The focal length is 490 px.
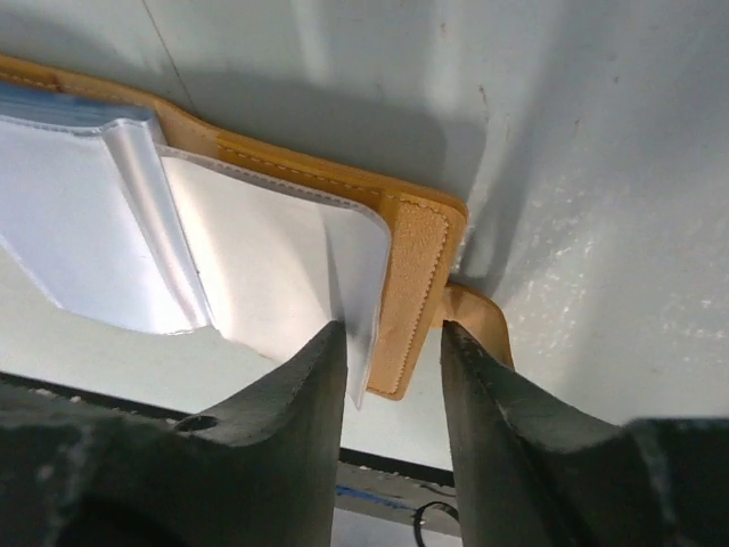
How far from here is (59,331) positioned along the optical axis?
0.845ft

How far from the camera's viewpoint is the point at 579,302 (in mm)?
133

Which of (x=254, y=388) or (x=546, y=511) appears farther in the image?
(x=254, y=388)

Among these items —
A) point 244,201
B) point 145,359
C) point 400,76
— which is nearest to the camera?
point 400,76

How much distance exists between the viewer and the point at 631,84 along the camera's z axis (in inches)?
3.30

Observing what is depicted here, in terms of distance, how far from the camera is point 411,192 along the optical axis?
111mm

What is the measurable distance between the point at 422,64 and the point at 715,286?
0.089 m

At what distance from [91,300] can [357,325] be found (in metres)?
0.097

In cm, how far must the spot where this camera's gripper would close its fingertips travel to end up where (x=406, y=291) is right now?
2.0

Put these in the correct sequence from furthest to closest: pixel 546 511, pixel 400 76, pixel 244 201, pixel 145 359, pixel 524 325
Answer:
pixel 145 359 > pixel 524 325 > pixel 244 201 > pixel 400 76 > pixel 546 511

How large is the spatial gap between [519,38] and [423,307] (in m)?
0.074

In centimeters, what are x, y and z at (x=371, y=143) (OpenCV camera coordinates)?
(0.2, -2.9, 11.0)

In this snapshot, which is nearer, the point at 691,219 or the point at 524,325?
the point at 691,219

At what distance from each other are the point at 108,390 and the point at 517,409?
30.6cm

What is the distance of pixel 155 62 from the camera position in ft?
0.360

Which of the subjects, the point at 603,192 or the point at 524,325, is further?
the point at 524,325

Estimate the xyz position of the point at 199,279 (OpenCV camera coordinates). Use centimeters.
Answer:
(-5.1, 0.2, 15.6)

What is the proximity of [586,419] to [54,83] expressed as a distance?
133mm

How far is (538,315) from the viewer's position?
14.2cm

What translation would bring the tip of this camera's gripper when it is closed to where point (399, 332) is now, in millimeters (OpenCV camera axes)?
(2, 0, 1)

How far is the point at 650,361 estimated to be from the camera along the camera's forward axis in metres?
0.144

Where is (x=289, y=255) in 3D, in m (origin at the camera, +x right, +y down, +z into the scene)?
(-0.020, -0.005, 0.132)

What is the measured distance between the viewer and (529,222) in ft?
0.378

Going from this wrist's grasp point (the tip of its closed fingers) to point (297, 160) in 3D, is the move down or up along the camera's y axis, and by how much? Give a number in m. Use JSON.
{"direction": "up", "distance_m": 0.043}

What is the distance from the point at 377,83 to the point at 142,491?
0.084 metres

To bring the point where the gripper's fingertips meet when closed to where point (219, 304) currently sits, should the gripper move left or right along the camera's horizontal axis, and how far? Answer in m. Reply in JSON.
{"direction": "left", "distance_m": 0.056}

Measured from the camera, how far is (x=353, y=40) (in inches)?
3.65
